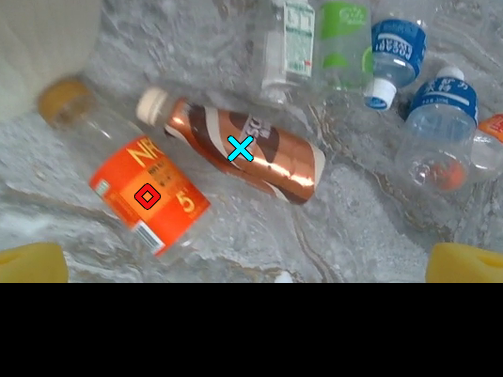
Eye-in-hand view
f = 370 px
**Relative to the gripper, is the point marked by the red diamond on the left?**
yes

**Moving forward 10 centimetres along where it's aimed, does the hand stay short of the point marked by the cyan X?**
yes

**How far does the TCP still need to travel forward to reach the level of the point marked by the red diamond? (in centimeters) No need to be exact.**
roughly 15 centimetres

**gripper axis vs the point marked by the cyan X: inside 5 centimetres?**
no

